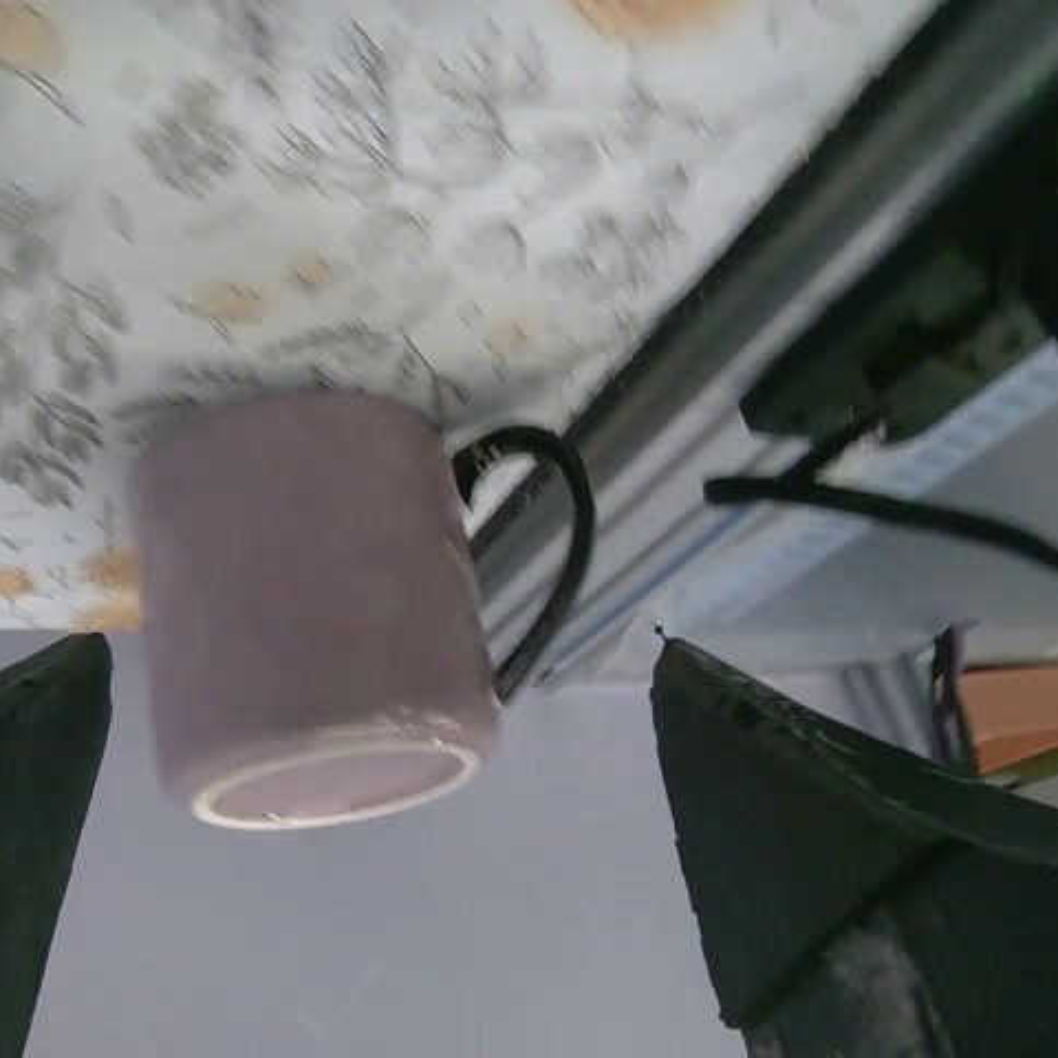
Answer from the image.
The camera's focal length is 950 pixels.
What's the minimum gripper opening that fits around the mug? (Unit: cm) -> 10.4 cm
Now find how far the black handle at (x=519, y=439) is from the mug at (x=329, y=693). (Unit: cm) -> 8.5 cm
